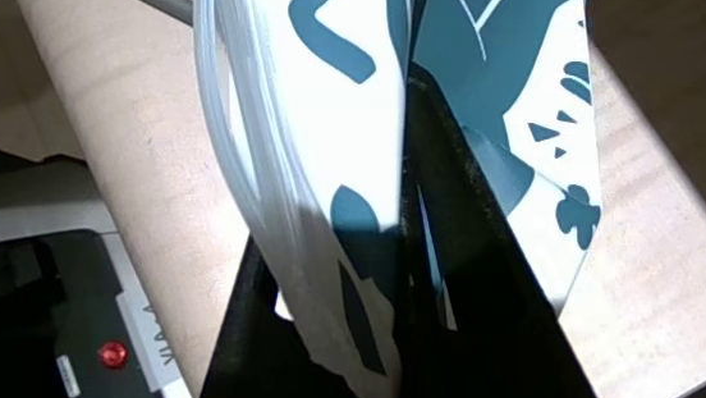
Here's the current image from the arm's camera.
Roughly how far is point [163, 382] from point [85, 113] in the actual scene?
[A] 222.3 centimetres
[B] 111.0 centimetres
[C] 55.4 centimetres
[C]
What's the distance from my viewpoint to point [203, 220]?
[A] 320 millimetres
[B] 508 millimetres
[A]
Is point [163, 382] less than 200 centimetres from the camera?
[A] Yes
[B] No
[A]
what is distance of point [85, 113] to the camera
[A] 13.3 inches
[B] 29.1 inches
[A]
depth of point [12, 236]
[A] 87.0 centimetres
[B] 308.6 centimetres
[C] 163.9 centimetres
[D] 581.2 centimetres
[A]
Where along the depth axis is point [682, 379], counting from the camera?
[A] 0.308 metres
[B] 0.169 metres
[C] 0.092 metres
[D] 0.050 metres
[A]
